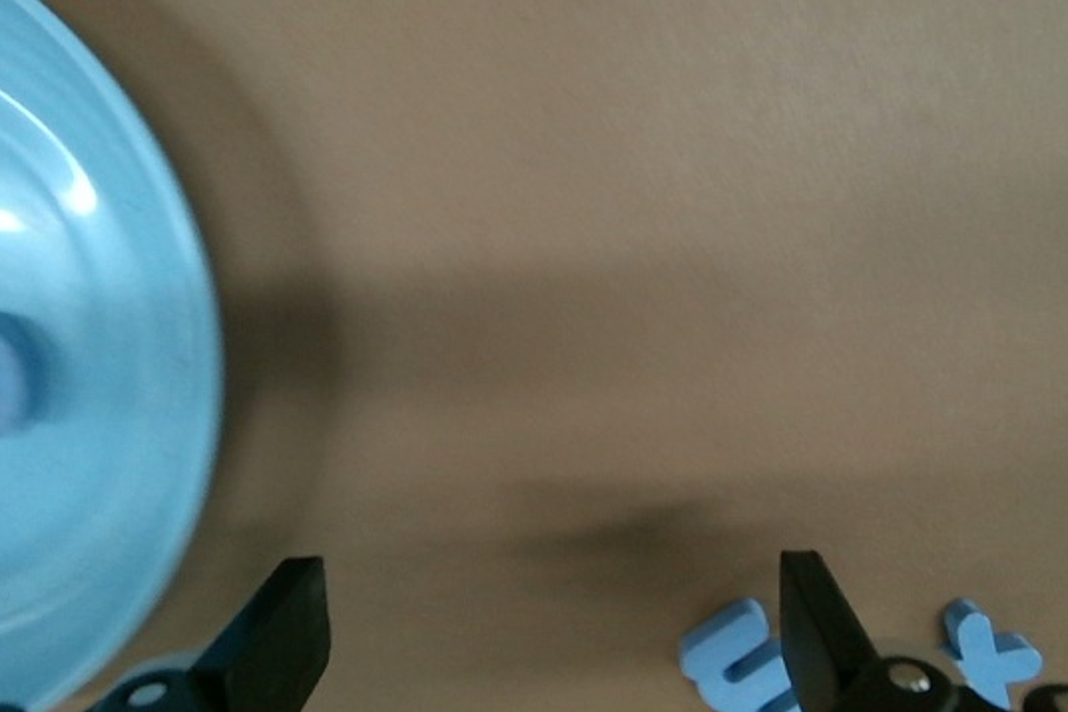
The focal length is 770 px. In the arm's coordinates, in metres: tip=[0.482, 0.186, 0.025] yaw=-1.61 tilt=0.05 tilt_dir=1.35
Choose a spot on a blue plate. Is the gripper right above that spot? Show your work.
Blue plate: pixel (84, 256)
Spot straight below the gripper: (565, 512)
Error right in the picture: about -0.114 m
Error up in the picture: about 0.066 m
Picture right, in the arm's axes = (cos(yaw), sin(yaw)) = (cos(-1.61), sin(-1.61)) = (-0.039, -0.999)
Picture up, in the arm's axes = (-sin(yaw), cos(yaw)) = (0.999, -0.039)
Move = error right * picture right + error up * picture up = -0.114 * (-0.039, -0.999) + 0.066 * (0.999, -0.039) = (0.070, 0.111) m
New position = tip + move = (0.482, 0.186) + (0.070, 0.111) = (0.552, 0.297) m
Length of the move = sqrt(0.070^2 + 0.111^2) = 0.131 m
Lined up (within 0.02 m)? 0.131 >= 0.02, so no
